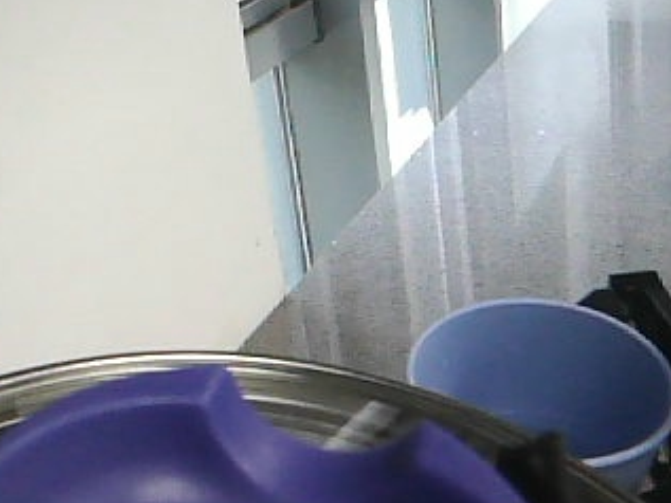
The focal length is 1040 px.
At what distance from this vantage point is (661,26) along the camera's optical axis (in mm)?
1547

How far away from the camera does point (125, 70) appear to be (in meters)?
0.647

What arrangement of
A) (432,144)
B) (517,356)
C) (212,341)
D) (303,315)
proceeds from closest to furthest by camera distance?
(517,356) → (212,341) → (303,315) → (432,144)

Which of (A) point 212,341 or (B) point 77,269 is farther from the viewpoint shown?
(A) point 212,341

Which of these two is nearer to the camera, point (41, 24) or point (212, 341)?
point (41, 24)

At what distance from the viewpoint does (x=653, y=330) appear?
0.397 meters

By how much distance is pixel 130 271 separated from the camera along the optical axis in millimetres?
666

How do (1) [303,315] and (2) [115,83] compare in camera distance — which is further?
(1) [303,315]

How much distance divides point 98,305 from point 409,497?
55.6cm

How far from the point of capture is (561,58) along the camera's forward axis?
4.801 ft

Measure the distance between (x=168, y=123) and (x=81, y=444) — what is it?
61.0 centimetres

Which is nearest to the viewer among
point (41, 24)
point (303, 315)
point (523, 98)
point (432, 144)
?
point (41, 24)

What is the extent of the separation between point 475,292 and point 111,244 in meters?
0.327

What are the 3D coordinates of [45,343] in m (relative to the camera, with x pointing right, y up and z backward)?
(-0.167, -0.053, -0.592)

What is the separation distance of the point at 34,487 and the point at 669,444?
12.09 inches

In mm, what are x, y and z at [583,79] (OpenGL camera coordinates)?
(312, 219, -1353)

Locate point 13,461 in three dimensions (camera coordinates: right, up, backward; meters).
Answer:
(-0.031, -0.020, -0.098)

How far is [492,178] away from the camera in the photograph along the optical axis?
107.2 centimetres

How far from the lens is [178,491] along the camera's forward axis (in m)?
0.101

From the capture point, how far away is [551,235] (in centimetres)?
93.0

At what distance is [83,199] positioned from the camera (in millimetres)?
617

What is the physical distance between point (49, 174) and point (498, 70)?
0.968m

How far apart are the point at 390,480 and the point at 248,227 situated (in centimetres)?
71.4
